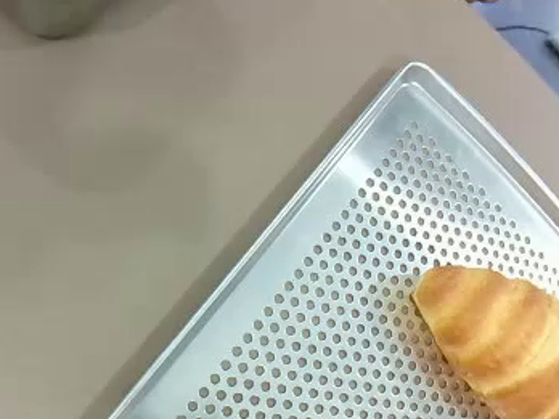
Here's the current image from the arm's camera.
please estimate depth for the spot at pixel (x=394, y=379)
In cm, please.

Estimated at 28.1 cm.

